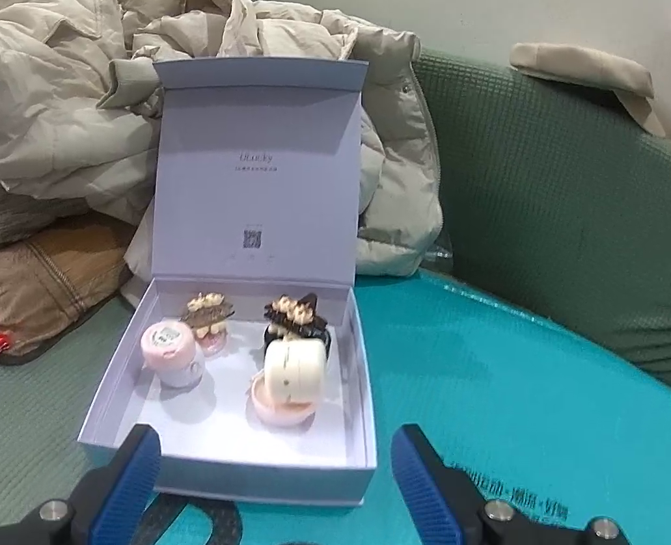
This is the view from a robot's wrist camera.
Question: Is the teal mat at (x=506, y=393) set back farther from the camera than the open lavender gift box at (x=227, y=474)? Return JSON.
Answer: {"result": true}

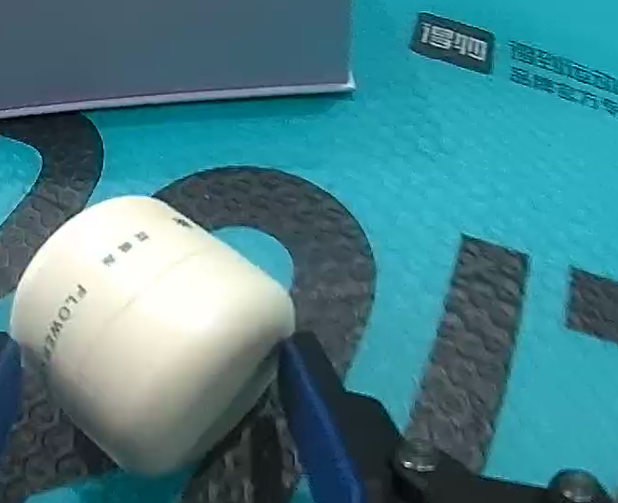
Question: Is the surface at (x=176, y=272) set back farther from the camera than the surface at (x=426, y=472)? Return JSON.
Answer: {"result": true}

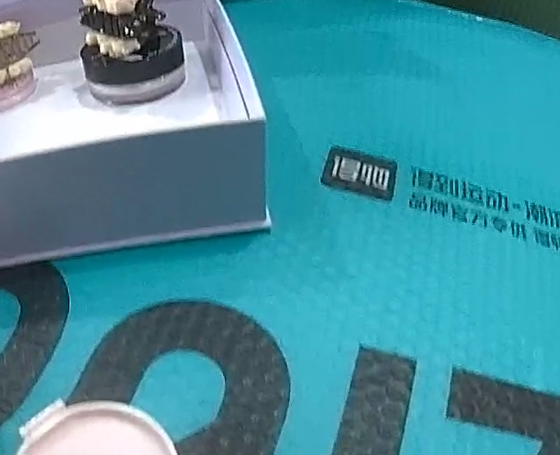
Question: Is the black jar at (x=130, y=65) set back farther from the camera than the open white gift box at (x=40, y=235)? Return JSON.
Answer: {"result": true}

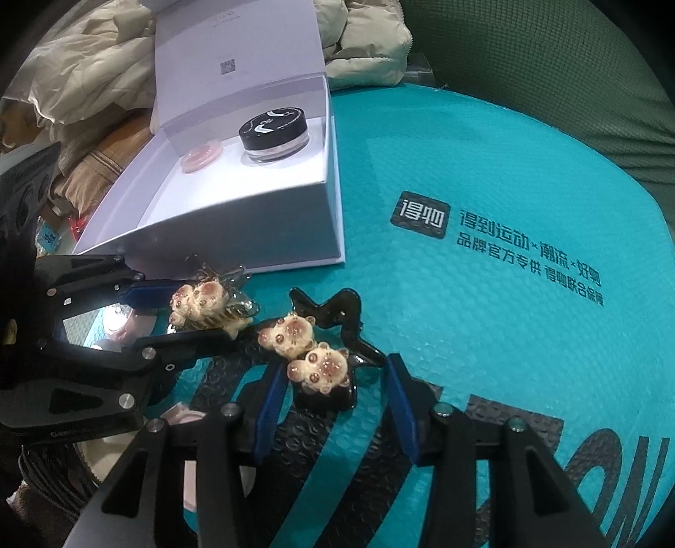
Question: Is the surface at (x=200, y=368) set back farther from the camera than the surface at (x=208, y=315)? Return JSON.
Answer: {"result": true}

